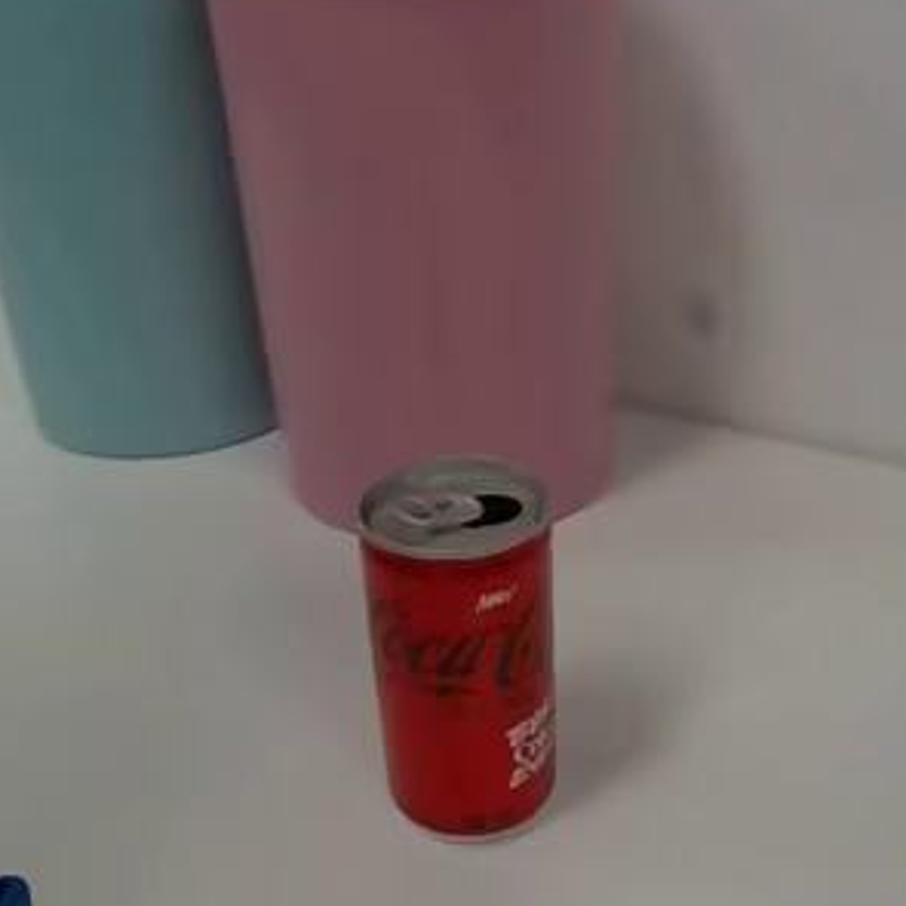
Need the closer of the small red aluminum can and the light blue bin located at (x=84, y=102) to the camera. small red aluminum can
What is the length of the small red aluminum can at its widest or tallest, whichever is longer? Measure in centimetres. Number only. 11.0
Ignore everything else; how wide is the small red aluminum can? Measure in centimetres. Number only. 4.9
